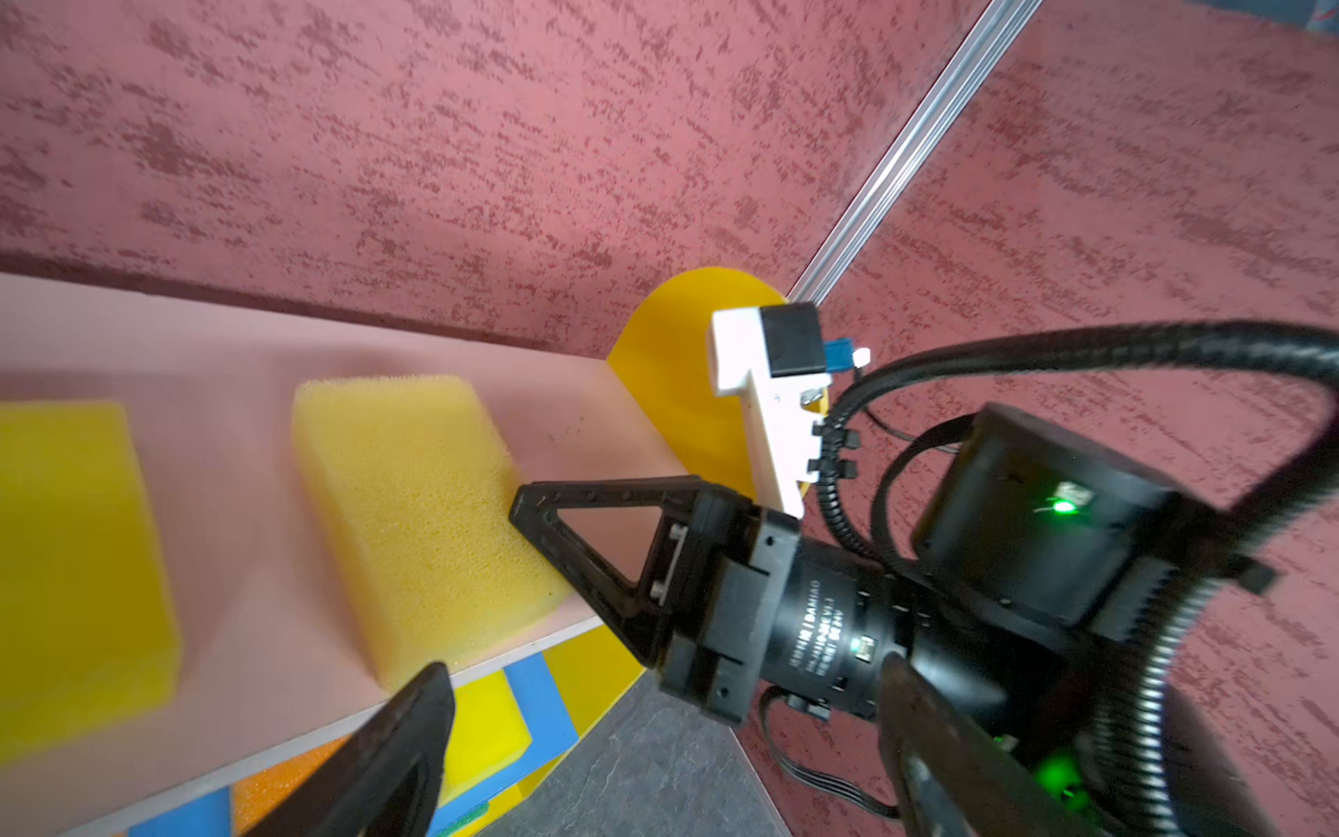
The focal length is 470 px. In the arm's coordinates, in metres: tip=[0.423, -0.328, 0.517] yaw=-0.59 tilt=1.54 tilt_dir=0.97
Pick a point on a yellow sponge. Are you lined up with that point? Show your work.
Yellow sponge: pixel (411, 478)
Going straight down, the gripper lands: below the image
Gap right in the image ~ -0.073 m
Gap up in the image ~ 0.092 m
Image right, in the arm's axes = (cos(yaw), sin(yaw)) = (cos(-0.59), sin(-0.59)) = (0.831, -0.556)
Image up, in the arm's axes = (-sin(yaw), cos(yaw)) = (0.556, 0.831)
Move = gap right * image right + gap up * image up = -0.073 * (0.831, -0.556) + 0.092 * (0.556, 0.831) = (-0.010, 0.117) m
Target = tip + move = (0.423, -0.328) + (-0.010, 0.117) = (0.413, -0.211) m
Length of the move = sqrt((-0.010)**2 + 0.117**2) = 0.117 m
Lined up (within 0.02 m)? 0.117 >= 0.02, so no
